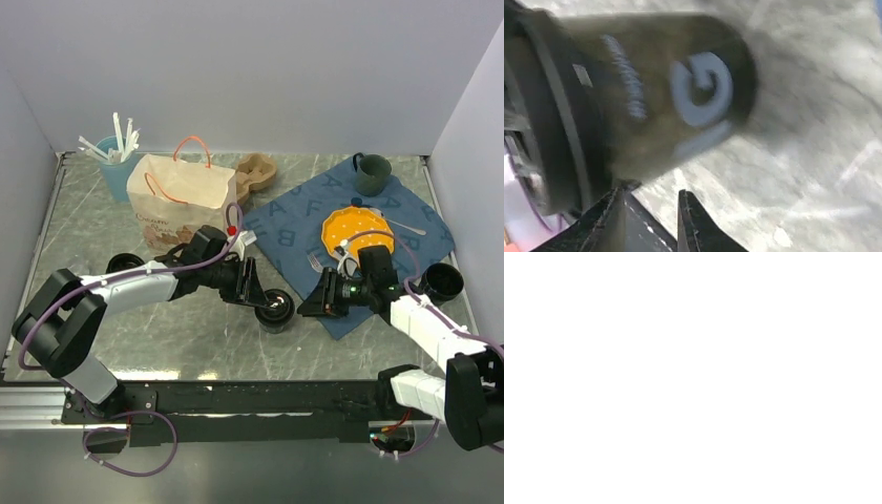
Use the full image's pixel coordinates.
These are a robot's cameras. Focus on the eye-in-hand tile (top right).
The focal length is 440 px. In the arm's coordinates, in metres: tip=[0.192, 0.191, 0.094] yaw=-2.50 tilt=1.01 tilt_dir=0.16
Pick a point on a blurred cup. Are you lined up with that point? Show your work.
Blurred cup: at (668, 95)
Spot straight below the gripper: (809, 138)
Offset right in the image ≈ -0.022 m
Offset up in the image ≈ 0.027 m
Image right, in the arm's axes = (cos(yaw), sin(yaw)) = (cos(-2.50), sin(-2.50)) = (-0.801, -0.598)
Image up, in the arm's axes = (-sin(yaw), cos(yaw)) = (0.598, -0.801)
Move = offset right · image right + offset up · image up = -0.022 · (-0.801, -0.598) + 0.027 · (0.598, -0.801) = (0.034, -0.008) m
New position = tip + move = (0.192, 0.191) + (0.034, -0.008) = (0.226, 0.183) m
Length of the move = √(0.034² + (-0.008)²) = 0.035 m
Lined up (within 0.02 m)? 0.035 ≥ 0.02, so no
